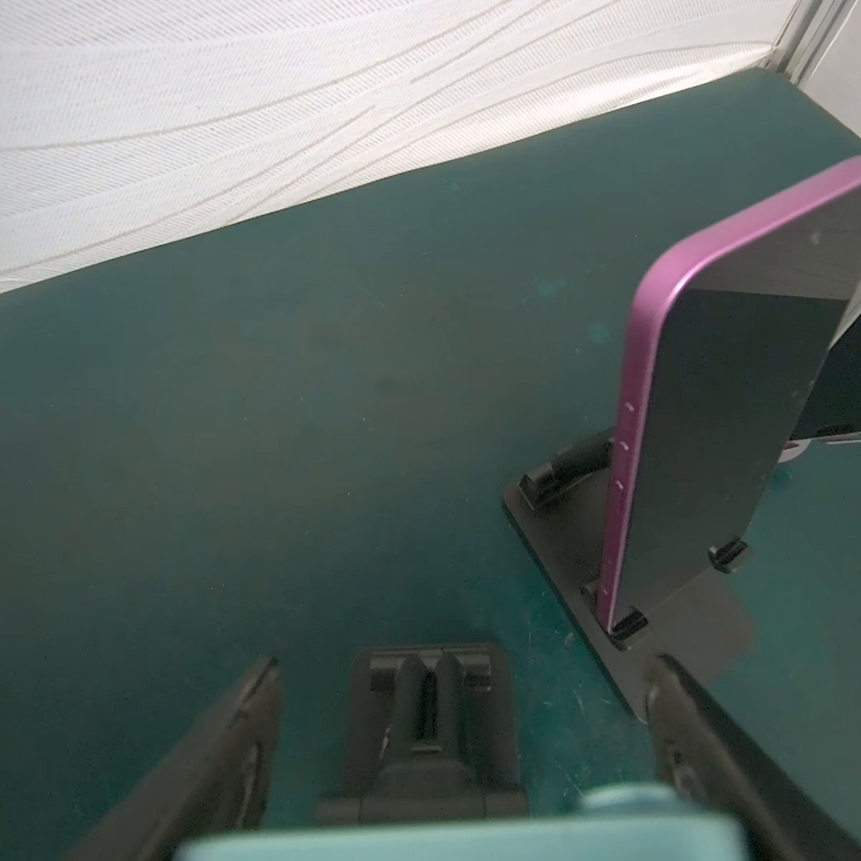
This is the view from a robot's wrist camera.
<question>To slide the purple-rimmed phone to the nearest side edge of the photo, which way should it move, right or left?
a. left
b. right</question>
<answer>b. right</answer>
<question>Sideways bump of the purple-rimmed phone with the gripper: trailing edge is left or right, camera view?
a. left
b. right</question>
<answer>a. left</answer>
